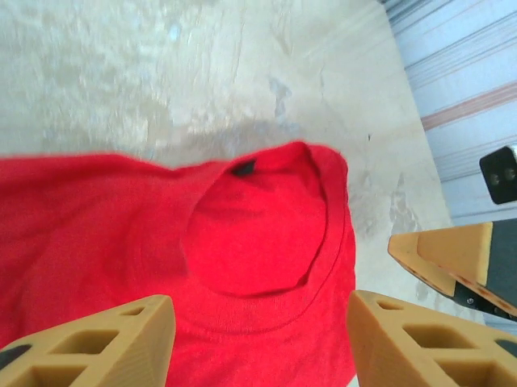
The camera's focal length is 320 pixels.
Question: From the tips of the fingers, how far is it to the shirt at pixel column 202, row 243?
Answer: 5 inches.

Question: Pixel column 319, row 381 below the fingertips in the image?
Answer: Yes.

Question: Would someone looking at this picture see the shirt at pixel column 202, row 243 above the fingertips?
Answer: Yes.

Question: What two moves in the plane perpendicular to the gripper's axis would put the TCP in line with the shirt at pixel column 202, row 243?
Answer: 1 inch left, 2 inches down.

